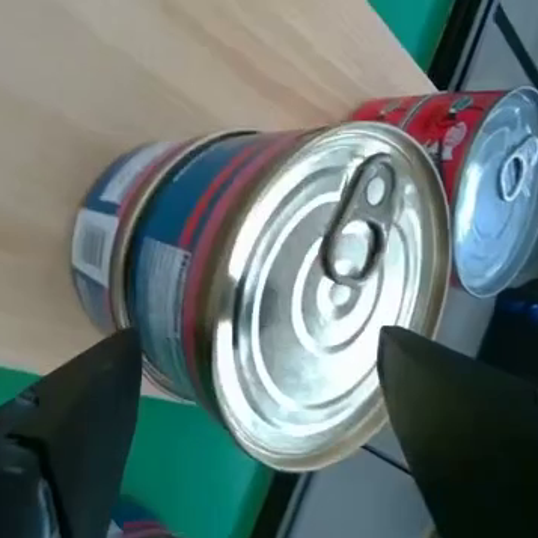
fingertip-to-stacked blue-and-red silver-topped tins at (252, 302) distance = 1.2 centimetres
